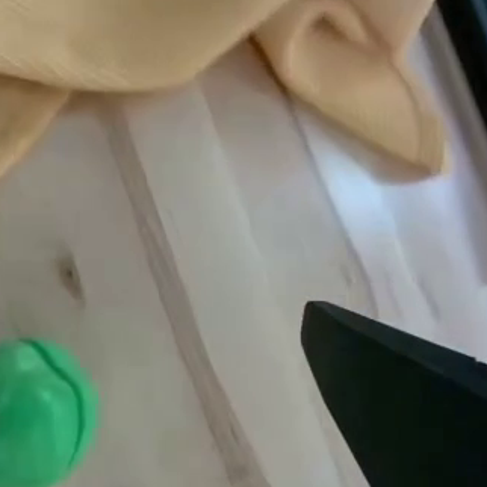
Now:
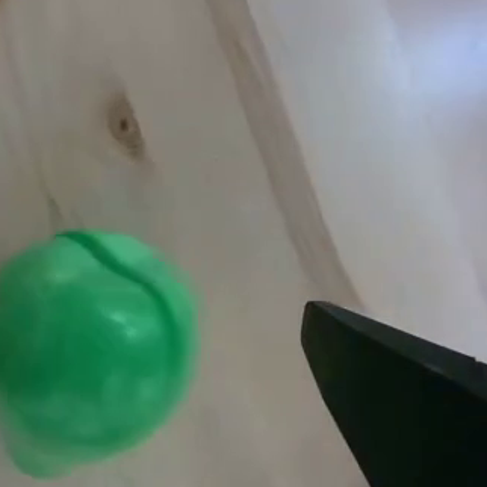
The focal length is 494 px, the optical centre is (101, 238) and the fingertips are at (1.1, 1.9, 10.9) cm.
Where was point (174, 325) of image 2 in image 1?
[83, 410]
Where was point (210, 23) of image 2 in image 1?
[130, 212]
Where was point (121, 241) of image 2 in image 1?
[59, 352]
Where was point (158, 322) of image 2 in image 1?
[74, 407]
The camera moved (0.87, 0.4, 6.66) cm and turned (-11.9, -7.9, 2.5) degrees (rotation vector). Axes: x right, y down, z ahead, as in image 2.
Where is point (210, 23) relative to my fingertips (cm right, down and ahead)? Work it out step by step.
In image 1: (130, 212)
Lens distortion: small
Without the rotation = (130, 212) rotated by (11.9, 7.9, -2.5) degrees = (198, 102)
Shift in y = 102 - 23 = 79 px
Pixels from centre = 102 - 238 = -136 px
Depth = (focal length * move down - pixels from centre * move ahead) / shift = (494 * 0.4 - (-136) * 6.66) / 79 = (197.6 - (-905.76)) / 79 = 1103.36 / 79 = 14.0 cm
Right of the camera = (x - centre x) * depth / focal length = (210 - 101) * 14.0 / 494 = 3.1 cm
Down from the camera = (y - centre y) * depth / focal length = (23 - 238) * 14.0 / 494 = -6.1 cm
Offset = (right, down, depth) - fingertips = (3.1, -6.1, 14.0) - (1.1, 1.9, 10.9) = (2.0, -8.0, 3.1) cm
Between the fingers? no
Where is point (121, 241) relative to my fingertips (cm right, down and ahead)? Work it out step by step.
In image 1: (59, 352)
Lens distortion: small
Without the rotation = (59, 352) rotated by (11.9, 7.9, -2.5) degrees = (130, 247)
Shift in x = 130 - 121 = 9 px, too small to triangulate
Estimated depth ~ 11.6 cm
Right of the camera = (x - centre x) * depth / focal length = (121 - 101) * 11.6 / 494 = 0.5 cm
Down from the camera = (y - centre y) * depth / focal length = (241 - 238) * 11.6 / 494 = 0.1 cm
Offset = (right, down, depth) - fingertips = (0.5, 0.1, 11.6) - (1.1, 1.9, 10.9) = (-0.6, -1.8, 0.7) cm
Between the fingers? maybe
